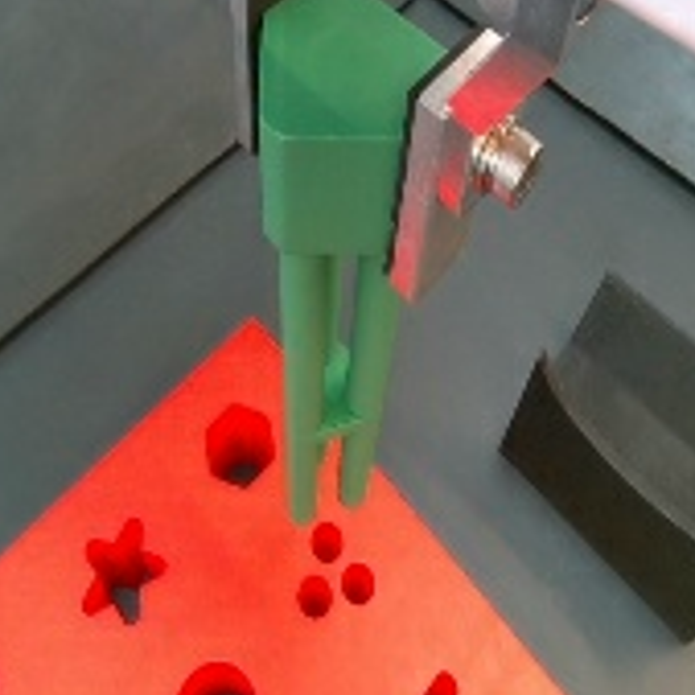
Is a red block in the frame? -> yes
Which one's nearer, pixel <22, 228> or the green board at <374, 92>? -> No green board in view, so I can't say.
